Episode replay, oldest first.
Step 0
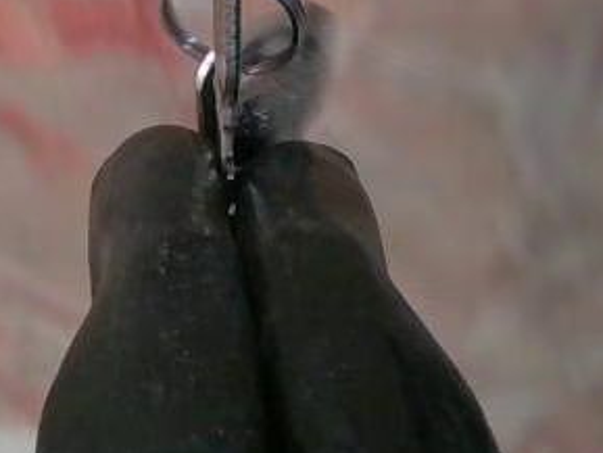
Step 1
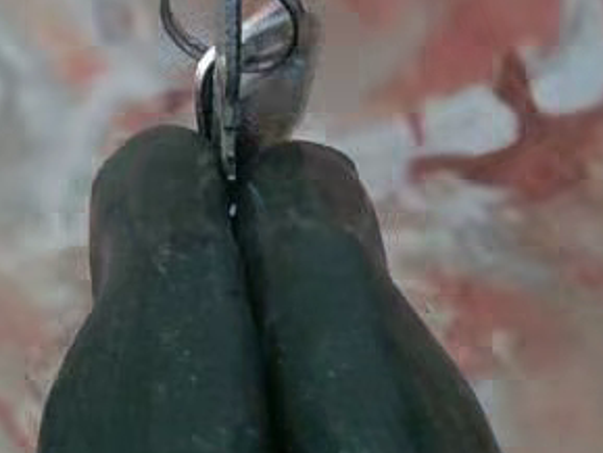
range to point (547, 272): 27.9 cm
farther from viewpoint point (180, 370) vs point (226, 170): point (226, 170)
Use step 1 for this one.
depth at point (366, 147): 28.1 cm
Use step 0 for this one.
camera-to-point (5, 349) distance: 48.5 cm
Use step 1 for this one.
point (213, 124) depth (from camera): 9.8 cm
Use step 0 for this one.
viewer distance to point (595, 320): 35.2 cm
